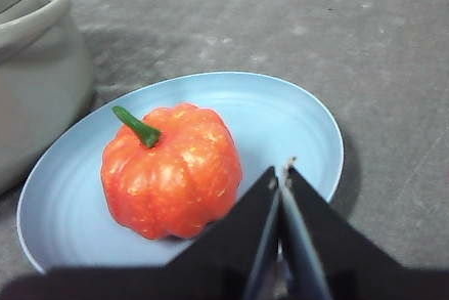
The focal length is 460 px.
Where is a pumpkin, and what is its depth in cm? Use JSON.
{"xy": [172, 170], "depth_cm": 24.3}
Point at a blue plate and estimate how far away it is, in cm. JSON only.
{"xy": [283, 111], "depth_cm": 34.8}
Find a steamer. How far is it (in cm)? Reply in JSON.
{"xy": [2, 71], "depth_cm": 27.7}
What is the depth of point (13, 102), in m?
0.29
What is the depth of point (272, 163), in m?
0.31
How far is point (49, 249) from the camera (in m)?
0.26
